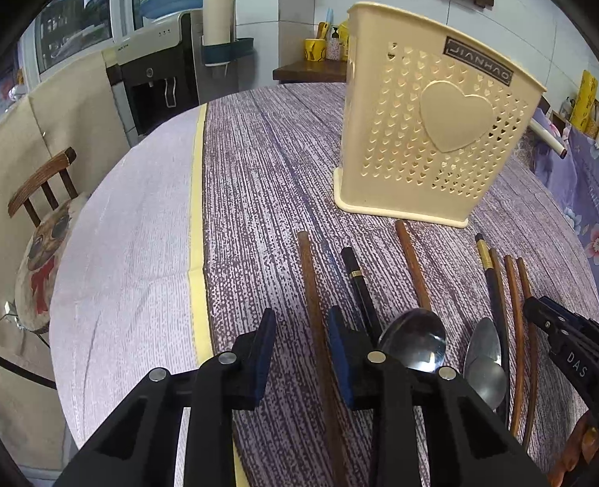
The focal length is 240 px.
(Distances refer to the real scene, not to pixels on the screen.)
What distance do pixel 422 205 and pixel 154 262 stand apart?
21.3cm

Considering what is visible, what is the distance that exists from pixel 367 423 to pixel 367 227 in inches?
5.33

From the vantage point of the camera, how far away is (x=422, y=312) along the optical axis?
0.10 metres

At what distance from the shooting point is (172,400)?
0.06 m

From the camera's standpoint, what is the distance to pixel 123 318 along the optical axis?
123mm

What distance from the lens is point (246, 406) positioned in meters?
0.06

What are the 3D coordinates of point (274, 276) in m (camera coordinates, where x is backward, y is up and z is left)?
(-0.148, -0.021, 0.016)

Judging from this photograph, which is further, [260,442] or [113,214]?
[113,214]

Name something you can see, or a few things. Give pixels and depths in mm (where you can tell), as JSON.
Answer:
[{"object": "cream perforated utensil holder", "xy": [432, 140], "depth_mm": 126}, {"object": "wooden chair", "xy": [41, 178]}]

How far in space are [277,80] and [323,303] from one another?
818 millimetres

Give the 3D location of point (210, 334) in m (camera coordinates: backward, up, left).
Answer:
(-0.123, -0.052, 0.052)

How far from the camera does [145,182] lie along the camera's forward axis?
0.21 metres

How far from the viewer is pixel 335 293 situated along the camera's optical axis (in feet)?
0.47

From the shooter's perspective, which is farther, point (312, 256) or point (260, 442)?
point (312, 256)

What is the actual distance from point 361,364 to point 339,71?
2.676 feet

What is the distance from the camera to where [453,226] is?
18.2cm

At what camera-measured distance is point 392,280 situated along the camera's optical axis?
148 millimetres

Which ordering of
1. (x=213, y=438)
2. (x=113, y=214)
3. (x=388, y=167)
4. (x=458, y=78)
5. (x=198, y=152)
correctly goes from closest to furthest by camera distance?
(x=213, y=438) < (x=458, y=78) < (x=388, y=167) < (x=113, y=214) < (x=198, y=152)
